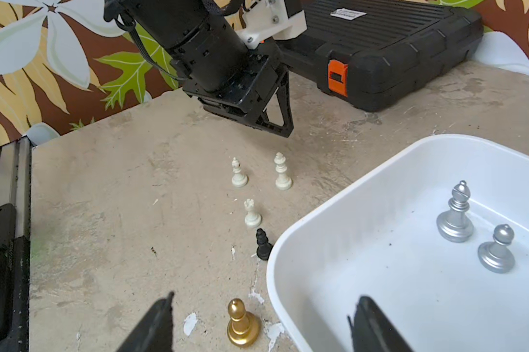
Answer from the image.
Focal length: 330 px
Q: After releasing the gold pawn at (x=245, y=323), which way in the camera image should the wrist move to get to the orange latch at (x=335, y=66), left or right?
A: right
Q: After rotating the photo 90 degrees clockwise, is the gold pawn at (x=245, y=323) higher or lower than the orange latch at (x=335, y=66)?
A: higher
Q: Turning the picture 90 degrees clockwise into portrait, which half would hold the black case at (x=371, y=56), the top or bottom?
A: bottom
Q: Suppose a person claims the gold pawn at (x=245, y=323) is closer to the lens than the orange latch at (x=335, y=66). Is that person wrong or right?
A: right
